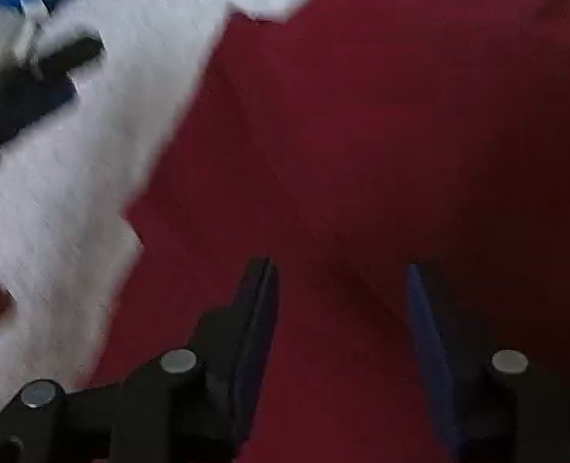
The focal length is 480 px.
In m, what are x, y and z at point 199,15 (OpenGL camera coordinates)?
(-0.073, 0.170, -0.347)

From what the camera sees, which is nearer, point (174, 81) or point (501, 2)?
point (501, 2)

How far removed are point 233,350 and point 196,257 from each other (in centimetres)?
13.0

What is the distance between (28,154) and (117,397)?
1.433 feet

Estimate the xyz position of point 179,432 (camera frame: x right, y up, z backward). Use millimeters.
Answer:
(-18, -34, -73)

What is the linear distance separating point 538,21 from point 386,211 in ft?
0.33

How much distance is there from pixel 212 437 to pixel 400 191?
11.4cm

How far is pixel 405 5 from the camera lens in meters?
0.20

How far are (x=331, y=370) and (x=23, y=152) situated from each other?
0.43 meters

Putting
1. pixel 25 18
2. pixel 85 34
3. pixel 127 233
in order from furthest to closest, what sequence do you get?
pixel 25 18
pixel 127 233
pixel 85 34

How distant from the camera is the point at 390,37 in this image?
19.1cm

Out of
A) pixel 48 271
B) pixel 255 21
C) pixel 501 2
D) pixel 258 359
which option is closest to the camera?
pixel 258 359

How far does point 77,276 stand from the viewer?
296mm

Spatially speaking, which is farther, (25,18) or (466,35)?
(25,18)

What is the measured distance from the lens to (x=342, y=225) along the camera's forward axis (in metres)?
0.17

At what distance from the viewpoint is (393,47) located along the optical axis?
0.612ft

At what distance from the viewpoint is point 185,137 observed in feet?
0.80

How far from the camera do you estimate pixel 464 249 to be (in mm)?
143

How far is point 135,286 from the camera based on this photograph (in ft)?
0.76

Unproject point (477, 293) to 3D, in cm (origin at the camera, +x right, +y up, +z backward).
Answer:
(5.8, -2.0, -13.6)

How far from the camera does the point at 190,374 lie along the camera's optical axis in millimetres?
81
